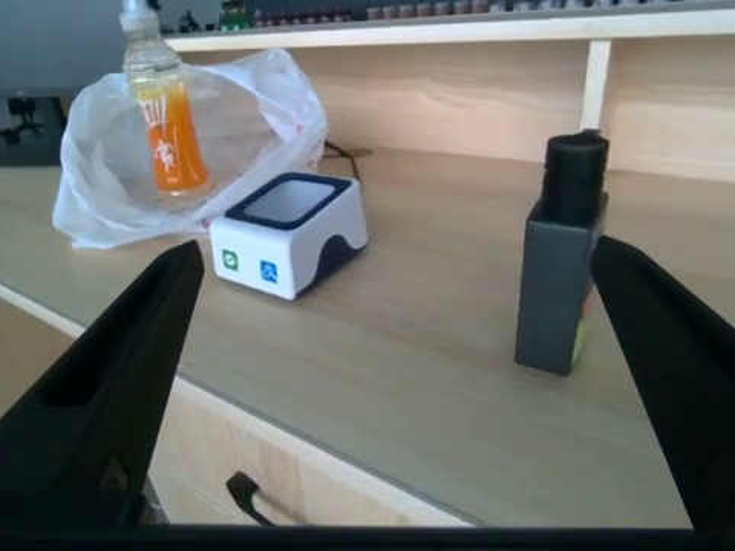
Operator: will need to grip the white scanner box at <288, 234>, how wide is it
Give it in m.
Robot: 0.143 metres
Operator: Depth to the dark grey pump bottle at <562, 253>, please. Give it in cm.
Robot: 26.9 centimetres
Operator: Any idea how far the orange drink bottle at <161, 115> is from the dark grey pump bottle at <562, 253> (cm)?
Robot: 52.4 centimetres
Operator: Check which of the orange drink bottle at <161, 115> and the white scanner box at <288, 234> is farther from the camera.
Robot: the orange drink bottle
